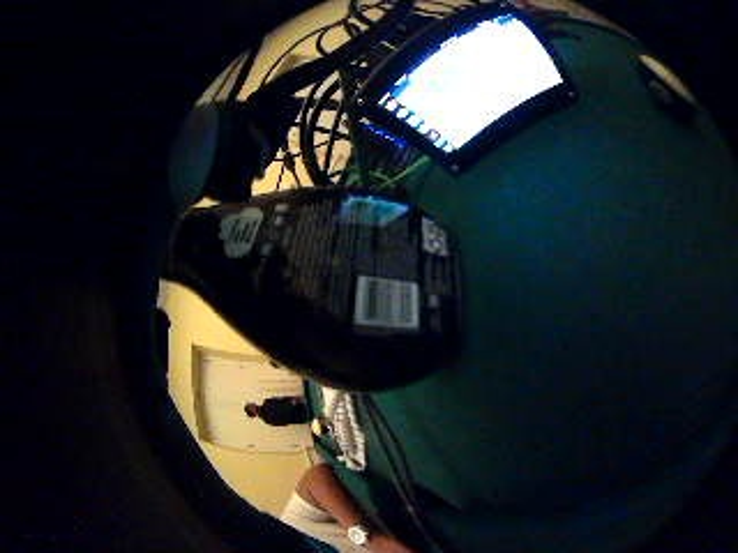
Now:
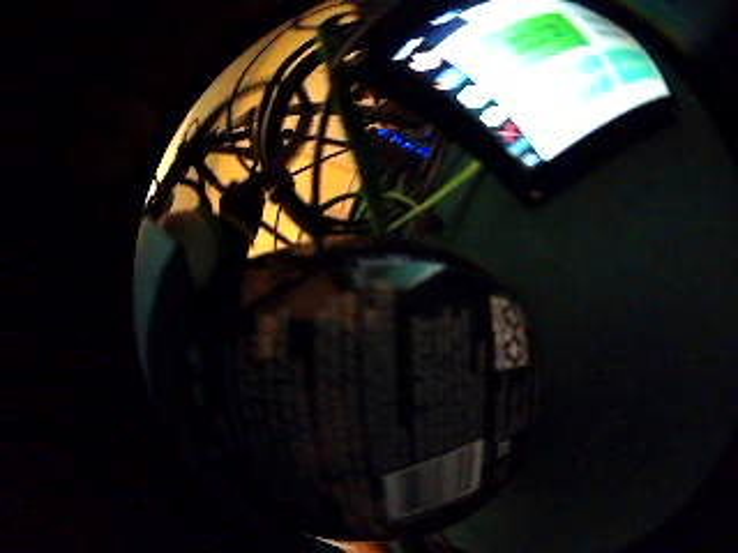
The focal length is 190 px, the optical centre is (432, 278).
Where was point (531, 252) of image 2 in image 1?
[457, 203]
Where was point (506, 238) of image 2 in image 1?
[444, 198]
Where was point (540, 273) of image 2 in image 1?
[461, 214]
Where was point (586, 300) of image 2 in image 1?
[486, 222]
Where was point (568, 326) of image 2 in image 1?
[476, 239]
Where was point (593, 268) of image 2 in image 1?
[490, 204]
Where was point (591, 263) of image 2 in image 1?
[488, 202]
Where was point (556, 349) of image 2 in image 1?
[471, 255]
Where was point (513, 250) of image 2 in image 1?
[447, 204]
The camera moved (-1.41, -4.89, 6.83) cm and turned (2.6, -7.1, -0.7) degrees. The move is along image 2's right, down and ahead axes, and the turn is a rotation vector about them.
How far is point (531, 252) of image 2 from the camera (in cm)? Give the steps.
In image 1: (457, 203)
Lens distortion: too large to triangulate
Estimated depth: about 10.5 cm
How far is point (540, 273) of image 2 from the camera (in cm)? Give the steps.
In image 1: (461, 214)
Lens distortion: too large to triangulate
Estimated depth: about 9.8 cm
